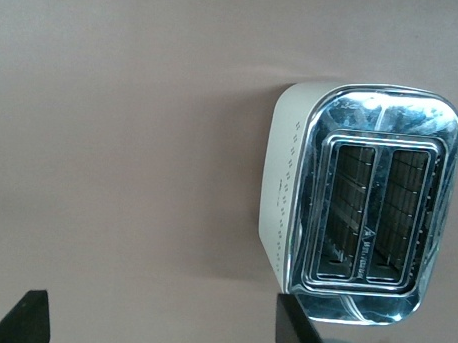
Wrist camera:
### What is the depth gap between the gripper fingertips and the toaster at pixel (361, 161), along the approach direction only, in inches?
8.9 inches

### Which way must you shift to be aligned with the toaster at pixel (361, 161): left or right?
right

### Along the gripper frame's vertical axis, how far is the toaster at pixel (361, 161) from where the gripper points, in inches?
up: 1.3 inches

